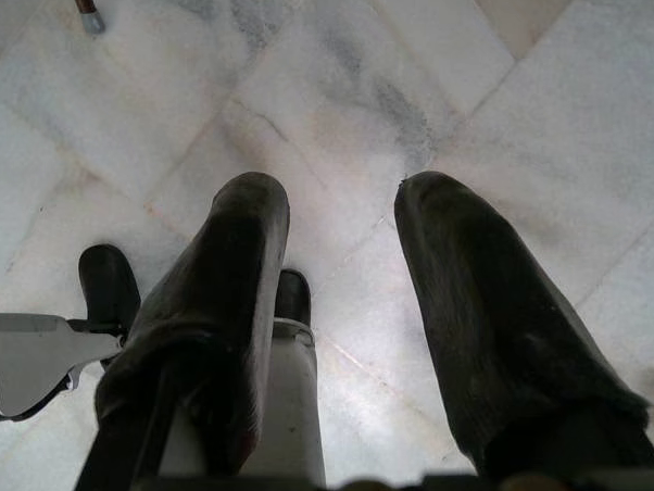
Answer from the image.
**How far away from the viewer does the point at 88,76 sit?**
62.0 cm, roughly.

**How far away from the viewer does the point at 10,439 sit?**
65.2 cm, roughly.

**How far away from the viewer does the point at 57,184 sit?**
62.8 cm, roughly.

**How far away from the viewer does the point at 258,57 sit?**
62.6 cm, roughly.

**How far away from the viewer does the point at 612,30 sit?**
64.7 cm, roughly.

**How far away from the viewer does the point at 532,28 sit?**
64.0 cm, roughly.

